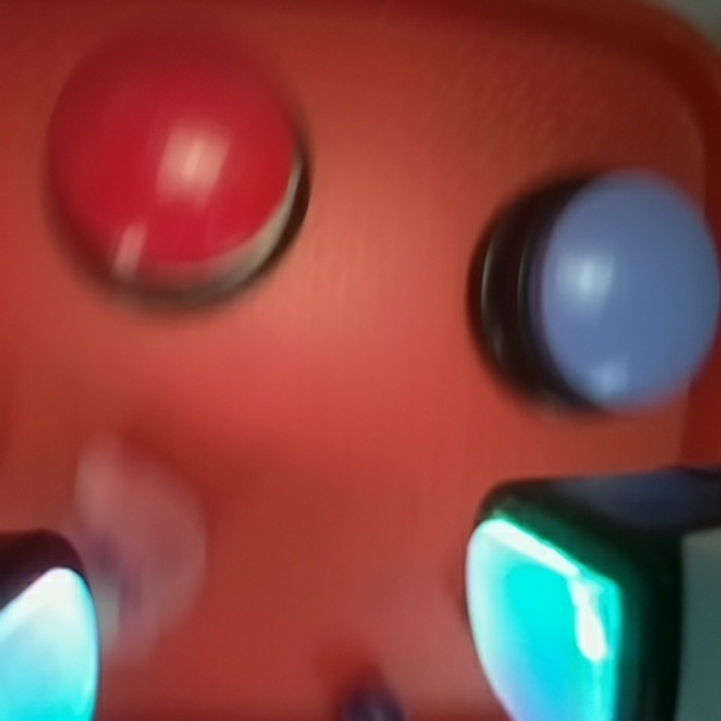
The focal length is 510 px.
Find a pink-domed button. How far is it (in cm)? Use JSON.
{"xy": [177, 153], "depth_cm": 13.8}
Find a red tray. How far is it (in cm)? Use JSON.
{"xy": [331, 410], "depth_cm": 18.4}
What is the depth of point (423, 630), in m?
0.194
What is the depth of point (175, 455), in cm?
18.0
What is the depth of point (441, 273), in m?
0.184
